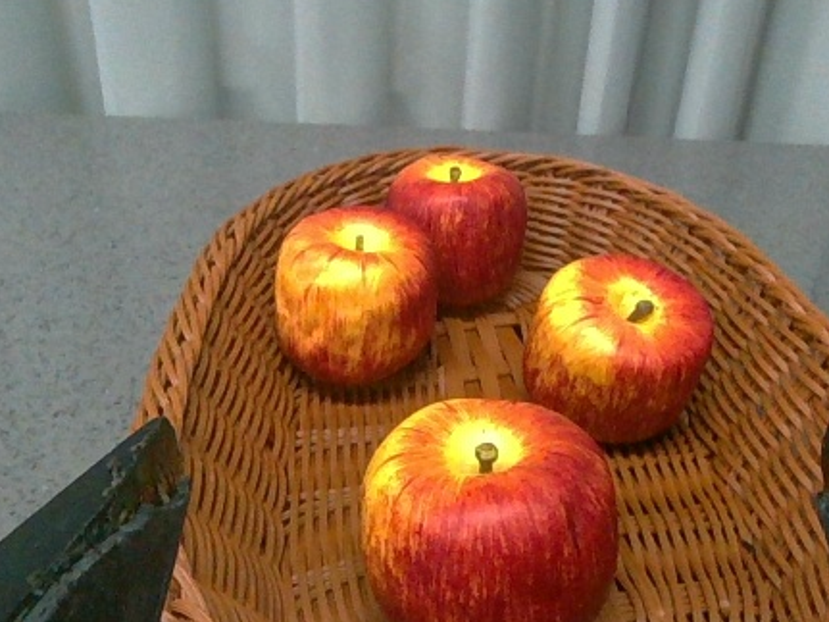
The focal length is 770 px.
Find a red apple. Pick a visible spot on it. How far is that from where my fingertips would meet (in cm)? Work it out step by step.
Where the fingertips would meet: at (486, 429), depth ≈ 10.2 cm
Red apple: at (464, 199), depth ≈ 34.4 cm
Ahead = object depth − fingertip depth = 34.4 − 10.2 = 24.2 cm
Right of the fingertips ≈ 1.1 cm
Down from the fingertips ≈ -5.2 cm
Straight-line distance = √(ahead² + right² + down²) = √(24.2² + 1.1² + (-5.2)²) = 24.8 cm
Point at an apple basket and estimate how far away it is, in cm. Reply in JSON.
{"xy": [724, 621], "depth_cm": 23.4}
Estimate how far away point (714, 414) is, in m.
0.30
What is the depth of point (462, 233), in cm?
34.1
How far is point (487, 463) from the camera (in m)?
0.20
